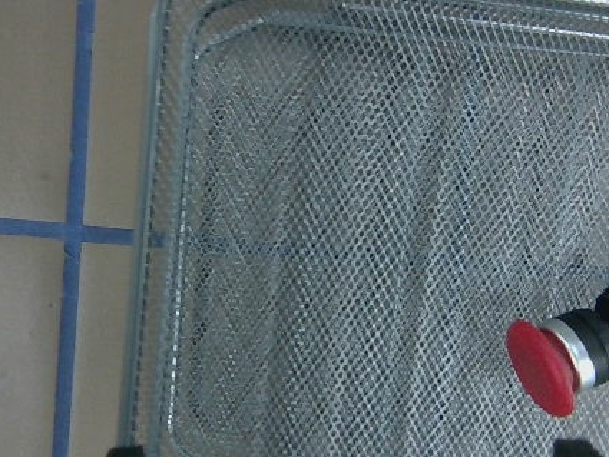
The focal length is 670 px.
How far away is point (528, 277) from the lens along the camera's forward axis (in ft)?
1.376

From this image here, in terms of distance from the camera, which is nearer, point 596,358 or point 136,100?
point 596,358

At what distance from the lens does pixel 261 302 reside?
1.338ft

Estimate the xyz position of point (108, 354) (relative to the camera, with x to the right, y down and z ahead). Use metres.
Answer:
(-0.122, 0.078, 0.415)

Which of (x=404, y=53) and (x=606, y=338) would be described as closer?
(x=606, y=338)

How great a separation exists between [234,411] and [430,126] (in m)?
0.212

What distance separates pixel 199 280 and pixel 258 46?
0.145m

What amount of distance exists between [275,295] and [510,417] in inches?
6.62

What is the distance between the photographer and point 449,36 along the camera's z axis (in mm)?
397

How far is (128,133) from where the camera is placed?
400 millimetres

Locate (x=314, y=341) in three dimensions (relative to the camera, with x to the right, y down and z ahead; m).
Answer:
(0.006, 0.069, 0.410)

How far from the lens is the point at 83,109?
0.395 meters

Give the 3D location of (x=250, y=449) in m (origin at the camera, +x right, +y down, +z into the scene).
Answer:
(-0.034, 0.137, 0.416)

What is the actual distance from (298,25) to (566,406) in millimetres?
260

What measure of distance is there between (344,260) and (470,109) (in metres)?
0.119

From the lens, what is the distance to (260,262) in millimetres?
406

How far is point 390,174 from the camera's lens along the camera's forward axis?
0.405m

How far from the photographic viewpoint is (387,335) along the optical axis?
41.3 centimetres

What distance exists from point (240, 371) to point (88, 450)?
0.110 meters

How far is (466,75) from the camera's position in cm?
40.2

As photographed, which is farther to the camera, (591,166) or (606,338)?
(591,166)
